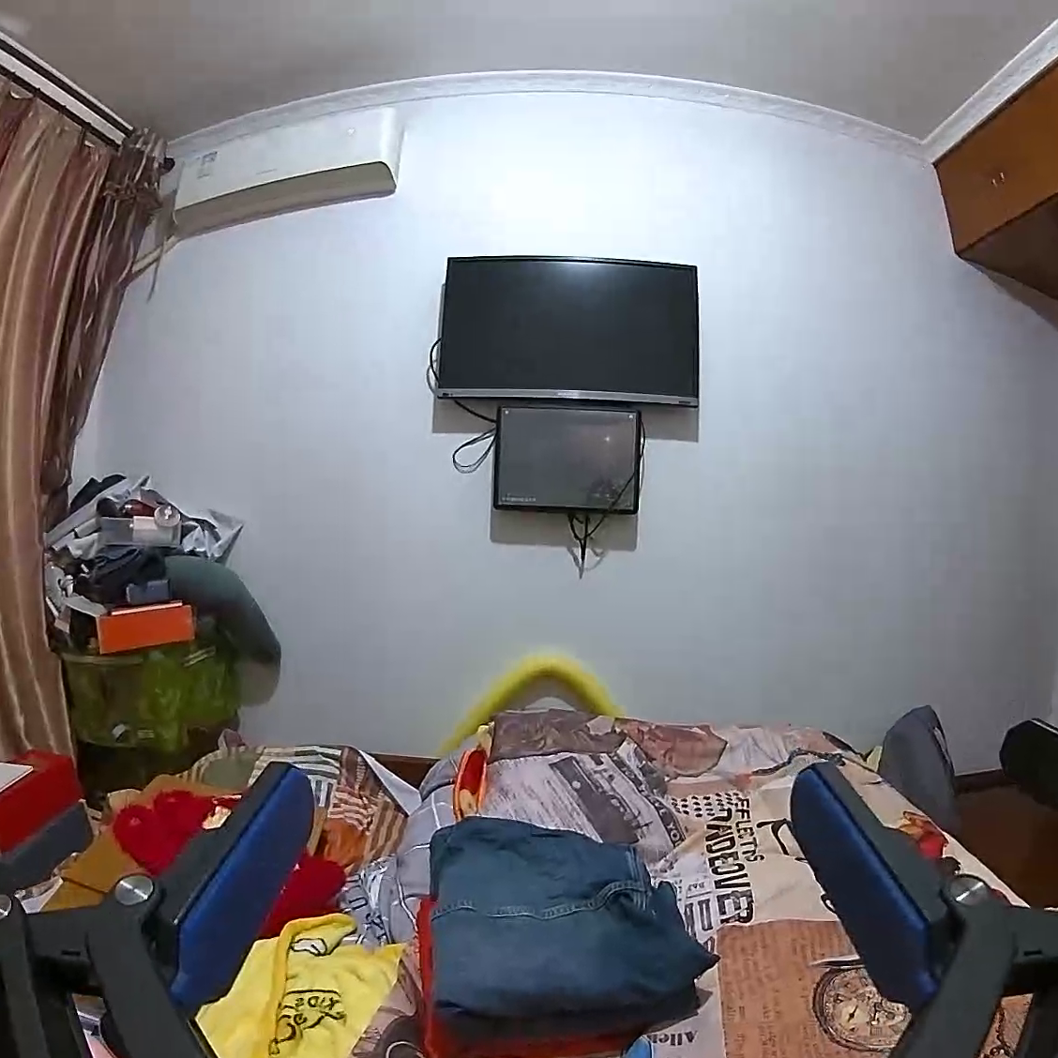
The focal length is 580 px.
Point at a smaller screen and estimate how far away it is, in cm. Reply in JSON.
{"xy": [567, 460], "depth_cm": 155.1}
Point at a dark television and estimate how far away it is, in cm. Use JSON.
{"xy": [567, 329], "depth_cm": 149.7}
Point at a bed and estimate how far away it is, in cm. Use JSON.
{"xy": [833, 995], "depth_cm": 39.3}
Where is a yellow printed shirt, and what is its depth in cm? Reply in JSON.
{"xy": [308, 995], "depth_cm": 39.6}
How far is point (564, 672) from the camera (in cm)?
169.4
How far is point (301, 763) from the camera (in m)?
1.086
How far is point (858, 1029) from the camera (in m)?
0.347
